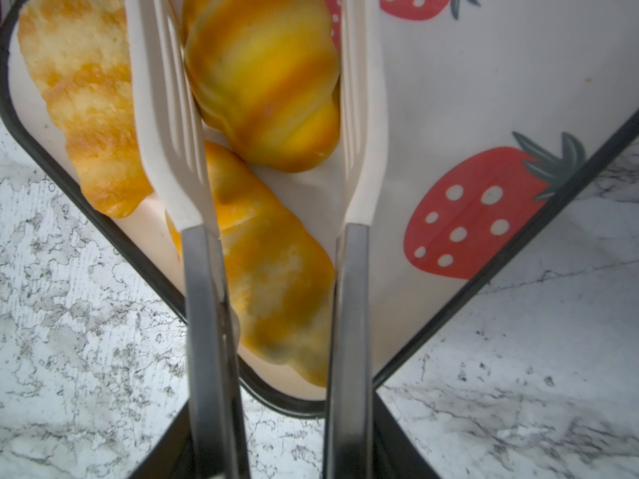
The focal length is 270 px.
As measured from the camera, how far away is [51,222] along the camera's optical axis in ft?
0.491

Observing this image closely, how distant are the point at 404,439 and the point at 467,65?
0.474 ft

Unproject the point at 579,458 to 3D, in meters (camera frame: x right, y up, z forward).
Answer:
(0.122, -0.097, 0.148)

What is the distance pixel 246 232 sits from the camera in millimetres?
107

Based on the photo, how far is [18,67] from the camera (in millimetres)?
129

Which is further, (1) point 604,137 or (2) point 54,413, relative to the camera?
(2) point 54,413

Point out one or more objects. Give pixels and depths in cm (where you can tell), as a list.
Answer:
- roll (264, 95): 9.4 cm
- long loaf (272, 274): 10.7 cm
- blades (164, 124)
- marble tabletop (39, 331): 15.6 cm
- striped loaf (81, 95): 9.8 cm

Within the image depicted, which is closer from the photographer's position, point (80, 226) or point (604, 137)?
point (604, 137)

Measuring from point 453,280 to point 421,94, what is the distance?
8.3 cm

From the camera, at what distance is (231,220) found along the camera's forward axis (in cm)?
10.8

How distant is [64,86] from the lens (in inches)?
3.81

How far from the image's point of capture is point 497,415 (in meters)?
0.148

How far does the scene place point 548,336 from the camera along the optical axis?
14.3 cm

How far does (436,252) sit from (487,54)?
0.289 feet

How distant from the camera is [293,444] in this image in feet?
0.505

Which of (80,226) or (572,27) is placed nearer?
(572,27)

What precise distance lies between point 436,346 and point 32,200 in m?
0.252

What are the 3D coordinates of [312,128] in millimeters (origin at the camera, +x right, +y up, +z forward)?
(-3, 42, 107)
